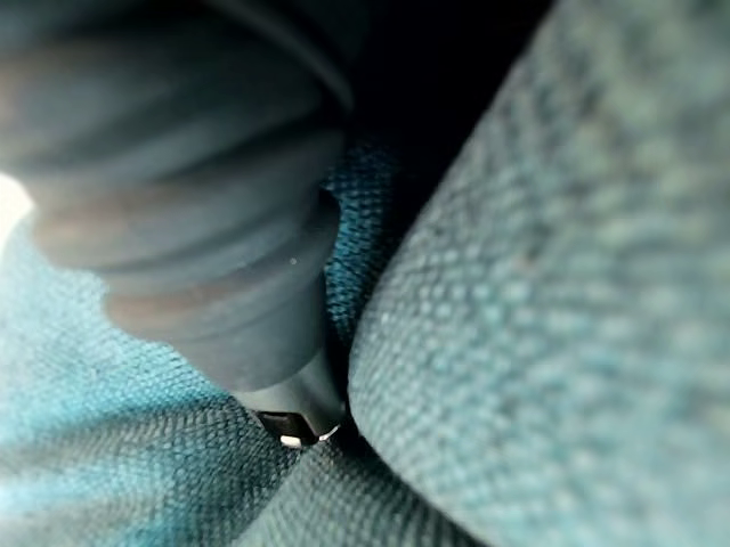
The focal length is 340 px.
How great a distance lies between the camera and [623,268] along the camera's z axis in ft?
0.082

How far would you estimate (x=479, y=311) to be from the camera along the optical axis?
36mm

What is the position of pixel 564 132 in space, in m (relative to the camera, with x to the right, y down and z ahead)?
(0.017, -0.013, 0.028)

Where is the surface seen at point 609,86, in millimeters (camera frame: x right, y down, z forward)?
(19, -15, 25)

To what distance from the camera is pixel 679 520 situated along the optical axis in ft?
0.065

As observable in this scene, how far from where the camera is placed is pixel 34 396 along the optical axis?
3.05 inches

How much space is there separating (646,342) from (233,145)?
43 mm

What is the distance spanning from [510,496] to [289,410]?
4.5cm

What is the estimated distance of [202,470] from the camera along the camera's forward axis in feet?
0.266

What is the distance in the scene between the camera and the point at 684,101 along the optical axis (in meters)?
0.022

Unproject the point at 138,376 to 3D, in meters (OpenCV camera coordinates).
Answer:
(-0.051, 0.021, 0.080)

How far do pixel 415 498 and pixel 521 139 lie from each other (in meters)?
0.047

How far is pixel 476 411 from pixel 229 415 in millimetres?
69

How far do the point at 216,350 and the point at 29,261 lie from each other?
2.30 inches

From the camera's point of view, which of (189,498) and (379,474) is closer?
(379,474)

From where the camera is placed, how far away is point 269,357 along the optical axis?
0.062 metres

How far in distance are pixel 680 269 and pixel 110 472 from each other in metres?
0.104

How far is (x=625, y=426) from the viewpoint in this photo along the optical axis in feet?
0.088

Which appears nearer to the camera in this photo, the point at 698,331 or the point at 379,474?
the point at 698,331

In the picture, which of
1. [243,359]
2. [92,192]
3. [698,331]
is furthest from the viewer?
[243,359]

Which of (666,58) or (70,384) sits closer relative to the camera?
(666,58)

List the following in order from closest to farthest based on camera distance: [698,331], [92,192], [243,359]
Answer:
[698,331], [92,192], [243,359]

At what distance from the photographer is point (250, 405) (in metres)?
0.071
